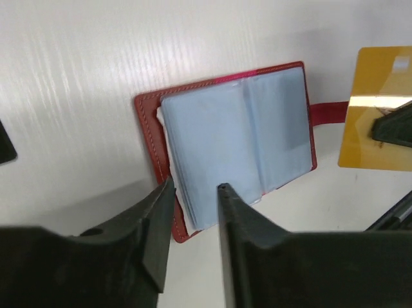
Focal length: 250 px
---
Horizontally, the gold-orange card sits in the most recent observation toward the right.
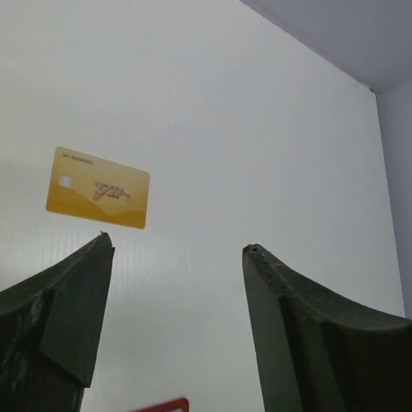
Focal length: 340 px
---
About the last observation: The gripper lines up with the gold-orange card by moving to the left.
